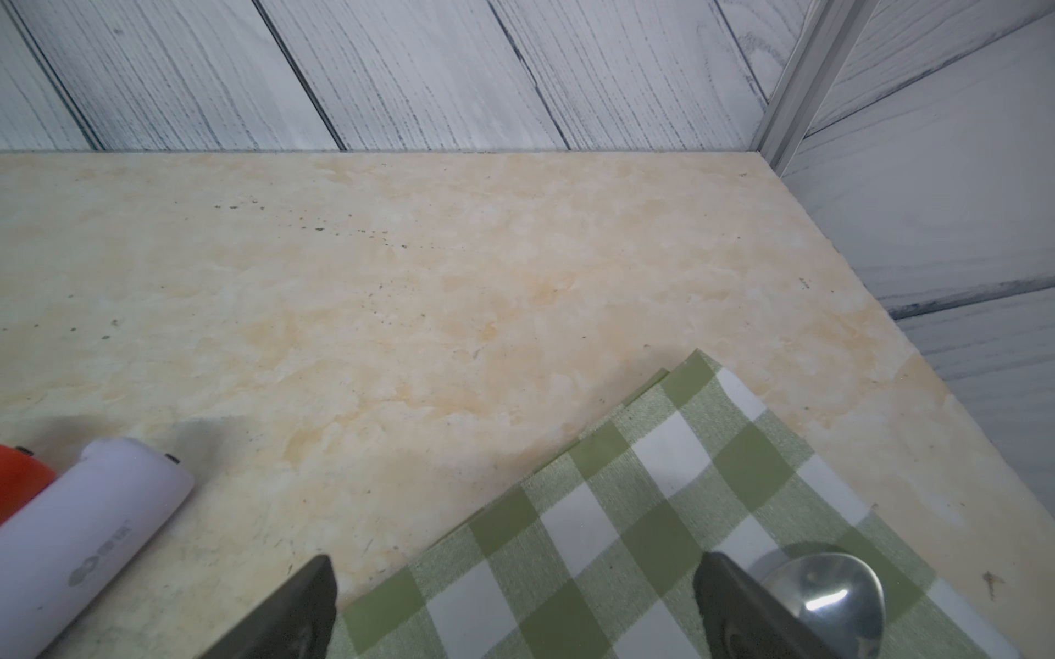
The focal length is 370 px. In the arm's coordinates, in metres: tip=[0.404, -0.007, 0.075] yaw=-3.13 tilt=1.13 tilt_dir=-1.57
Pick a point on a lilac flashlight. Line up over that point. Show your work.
Lilac flashlight: at (85, 524)
Going straight down, the gripper lands at: (520, 590)
Error right in the picture ≈ -0.159 m
Error up in the picture ≈ 0.017 m
Picture right, in the arm's axes = (cos(yaw), sin(yaw)) = (cos(-3.13), sin(-3.13)) = (-1.000, -0.012)
Picture up, in the arm's axes = (-sin(yaw), cos(yaw)) = (0.012, -1.000)
Move = error right * picture right + error up * picture up = -0.159 * (-1.000, -0.012) + 0.017 * (0.012, -1.000) = (0.159, -0.015) m
Goal = tip + move = (0.404, -0.007) + (0.159, -0.015) = (0.563, -0.022) m
Distance to move = sqrt(0.159^2 + (-0.015)^2) = 0.160 m
Lined up to begin with (within 0.02 m)? 0.160 >= 0.02, so no
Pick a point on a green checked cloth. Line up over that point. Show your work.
Green checked cloth: at (656, 513)
Going straight down, the gripper lands at: (520, 590)
Error right in the picture ≈ 0.055 m
Error up in the picture ≈ 0.025 m
Picture right, in the arm's axes = (cos(yaw), sin(yaw)) = (cos(-3.13), sin(-3.13)) = (-1.000, -0.012)
Picture up, in the arm's axes = (-sin(yaw), cos(yaw)) = (0.012, -1.000)
Move = error right * picture right + error up * picture up = 0.055 * (-1.000, -0.012) + 0.025 * (0.012, -1.000) = (-0.055, -0.026) m
Goal = tip + move = (0.404, -0.007) + (-0.055, -0.026) = (0.349, -0.033) m
Distance to move = sqrt((-0.055)^2 + (-0.026)^2) = 0.061 m
Lined up to begin with (within 0.02 m)? 0.061 >= 0.02, so no
